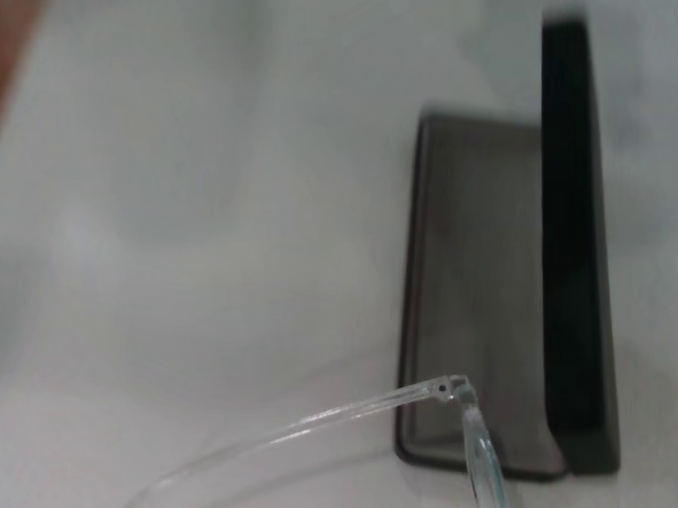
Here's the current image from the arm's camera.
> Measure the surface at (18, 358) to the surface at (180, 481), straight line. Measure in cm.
8.1 centimeters.
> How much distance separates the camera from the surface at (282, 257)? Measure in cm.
31.0 centimeters.
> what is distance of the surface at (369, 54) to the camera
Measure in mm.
353 millimeters.
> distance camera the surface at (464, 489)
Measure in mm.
268 millimeters.
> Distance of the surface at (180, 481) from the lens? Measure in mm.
262 millimeters.
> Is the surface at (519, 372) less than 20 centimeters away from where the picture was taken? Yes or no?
No.
